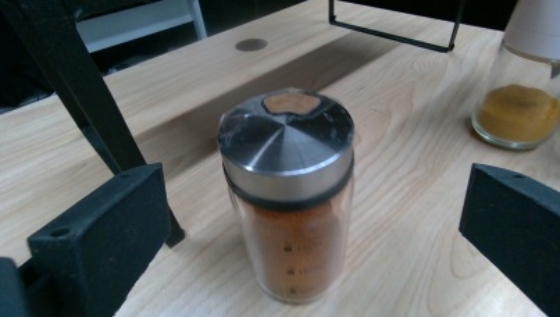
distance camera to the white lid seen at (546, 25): 201 millimetres
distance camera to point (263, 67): 407 millimetres
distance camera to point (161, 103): 360 millimetres
